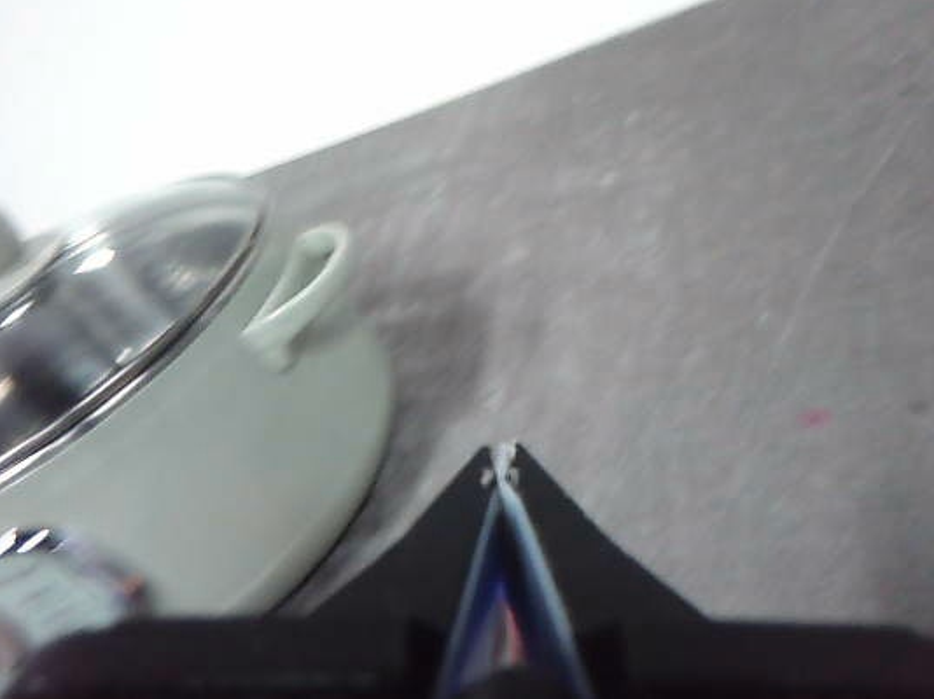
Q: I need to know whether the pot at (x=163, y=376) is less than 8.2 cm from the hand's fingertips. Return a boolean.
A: false
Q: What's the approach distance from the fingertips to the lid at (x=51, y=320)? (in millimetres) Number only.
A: 207
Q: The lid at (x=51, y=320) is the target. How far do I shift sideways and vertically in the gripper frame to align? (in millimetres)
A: left by 196, down by 56
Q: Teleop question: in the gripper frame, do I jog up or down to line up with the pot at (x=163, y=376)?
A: down
